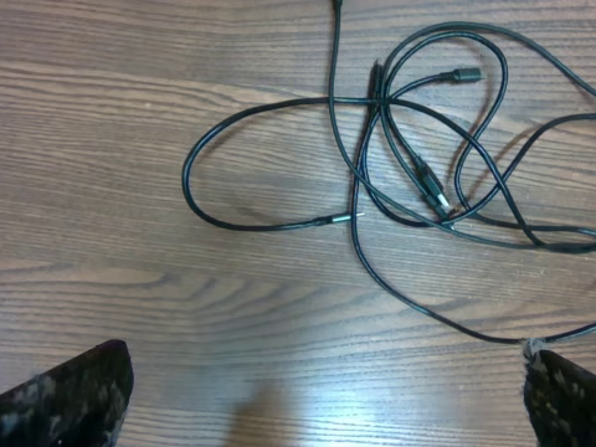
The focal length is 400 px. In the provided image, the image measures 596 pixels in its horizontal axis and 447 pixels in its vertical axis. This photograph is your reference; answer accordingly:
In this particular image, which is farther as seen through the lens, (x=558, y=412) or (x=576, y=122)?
(x=576, y=122)

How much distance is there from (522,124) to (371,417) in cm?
29.1

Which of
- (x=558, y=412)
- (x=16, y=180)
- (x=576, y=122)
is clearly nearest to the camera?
(x=558, y=412)

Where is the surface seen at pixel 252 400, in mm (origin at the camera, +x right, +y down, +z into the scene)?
(-40, 157, 362)

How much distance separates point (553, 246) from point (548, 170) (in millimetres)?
67

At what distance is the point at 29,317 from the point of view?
36.5 cm

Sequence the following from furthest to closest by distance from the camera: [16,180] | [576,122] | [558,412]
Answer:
[16,180] > [576,122] > [558,412]

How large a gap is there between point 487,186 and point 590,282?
0.13m

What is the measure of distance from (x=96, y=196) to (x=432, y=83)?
299 mm

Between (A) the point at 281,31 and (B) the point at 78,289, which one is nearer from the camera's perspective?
(A) the point at 281,31

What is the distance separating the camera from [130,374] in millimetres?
101

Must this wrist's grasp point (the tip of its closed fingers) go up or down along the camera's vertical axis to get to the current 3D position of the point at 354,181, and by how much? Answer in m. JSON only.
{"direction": "up", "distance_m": 0.069}

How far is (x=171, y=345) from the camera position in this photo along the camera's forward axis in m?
0.36

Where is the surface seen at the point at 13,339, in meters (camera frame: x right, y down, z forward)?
(-0.244, 0.100, 0.367)

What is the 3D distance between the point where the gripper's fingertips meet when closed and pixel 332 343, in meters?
0.27

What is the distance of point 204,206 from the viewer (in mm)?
350

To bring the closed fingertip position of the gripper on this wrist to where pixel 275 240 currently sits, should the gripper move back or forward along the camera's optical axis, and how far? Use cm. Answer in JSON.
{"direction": "forward", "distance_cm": 25.4}

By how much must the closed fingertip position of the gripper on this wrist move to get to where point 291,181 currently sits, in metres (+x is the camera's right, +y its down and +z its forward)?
(-0.013, -0.069, 0.249)

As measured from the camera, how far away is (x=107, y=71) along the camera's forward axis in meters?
0.34

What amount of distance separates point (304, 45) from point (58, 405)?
32.0 cm

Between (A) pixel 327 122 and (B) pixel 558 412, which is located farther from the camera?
(A) pixel 327 122

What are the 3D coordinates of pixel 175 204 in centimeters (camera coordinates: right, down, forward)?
(-10.2, -1.6, 35.1)

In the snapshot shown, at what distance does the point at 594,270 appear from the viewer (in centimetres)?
33.7

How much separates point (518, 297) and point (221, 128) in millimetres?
297

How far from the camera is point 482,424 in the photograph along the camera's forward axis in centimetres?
35.3

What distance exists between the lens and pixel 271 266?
351 millimetres

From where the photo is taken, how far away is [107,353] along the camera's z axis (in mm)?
89
